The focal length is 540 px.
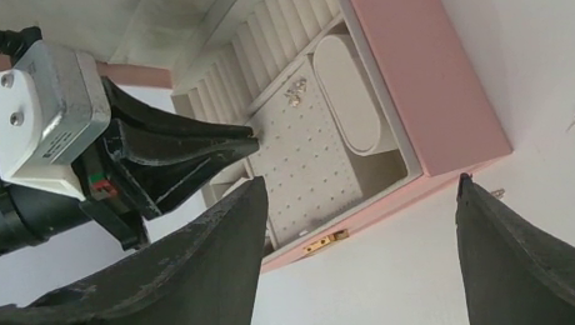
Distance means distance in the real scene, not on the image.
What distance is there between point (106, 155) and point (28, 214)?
0.055 meters

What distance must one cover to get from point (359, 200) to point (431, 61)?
0.090 meters

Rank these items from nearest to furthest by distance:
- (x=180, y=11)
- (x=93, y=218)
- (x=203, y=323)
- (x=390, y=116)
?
(x=203, y=323) < (x=390, y=116) < (x=93, y=218) < (x=180, y=11)

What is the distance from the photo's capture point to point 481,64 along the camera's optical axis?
0.313 metres

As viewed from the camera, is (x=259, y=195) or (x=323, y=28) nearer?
(x=259, y=195)

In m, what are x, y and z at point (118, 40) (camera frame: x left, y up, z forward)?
(0.127, 0.094, 0.428)

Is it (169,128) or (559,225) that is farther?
(169,128)

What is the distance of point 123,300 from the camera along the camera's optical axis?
2.93 inches

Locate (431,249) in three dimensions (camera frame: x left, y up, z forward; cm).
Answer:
(-10.2, -6.1, 37.3)

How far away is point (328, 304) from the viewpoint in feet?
1.593

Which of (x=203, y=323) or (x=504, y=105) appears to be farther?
(x=504, y=105)

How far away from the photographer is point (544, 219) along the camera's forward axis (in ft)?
0.972

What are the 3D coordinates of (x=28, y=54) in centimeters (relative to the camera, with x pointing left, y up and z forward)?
(11.2, 4.8, 25.0)

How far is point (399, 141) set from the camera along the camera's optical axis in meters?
0.264

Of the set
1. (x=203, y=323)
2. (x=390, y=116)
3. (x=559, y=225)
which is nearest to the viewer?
(x=203, y=323)

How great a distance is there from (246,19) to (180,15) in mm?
52

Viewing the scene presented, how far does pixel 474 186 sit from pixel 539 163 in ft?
0.604

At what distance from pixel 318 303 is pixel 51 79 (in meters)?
0.326

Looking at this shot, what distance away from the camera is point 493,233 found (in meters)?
0.103

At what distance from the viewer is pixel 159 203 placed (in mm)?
361

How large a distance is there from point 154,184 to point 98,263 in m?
0.569

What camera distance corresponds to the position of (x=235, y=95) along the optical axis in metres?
0.419

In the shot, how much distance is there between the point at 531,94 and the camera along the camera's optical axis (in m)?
0.289
